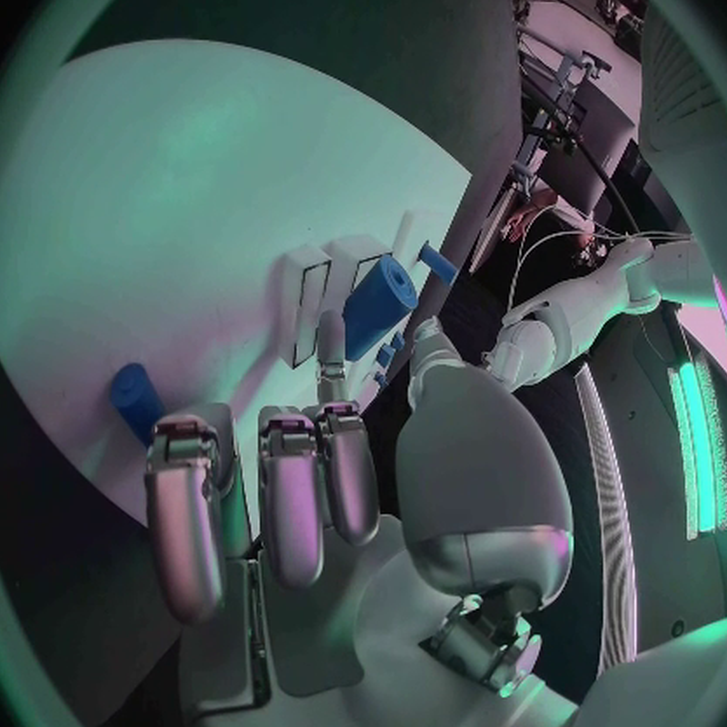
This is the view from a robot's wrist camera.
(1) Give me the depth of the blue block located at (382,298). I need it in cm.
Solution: Maybe 12.5 cm.
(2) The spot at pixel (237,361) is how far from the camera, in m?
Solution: It's about 0.108 m away.
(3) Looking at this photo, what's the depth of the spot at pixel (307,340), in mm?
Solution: It's about 133 mm away.
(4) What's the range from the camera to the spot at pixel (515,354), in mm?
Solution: It's roughly 290 mm from the lens.
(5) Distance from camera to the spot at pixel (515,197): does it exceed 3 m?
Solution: no
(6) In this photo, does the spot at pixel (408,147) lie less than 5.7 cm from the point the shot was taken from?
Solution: no
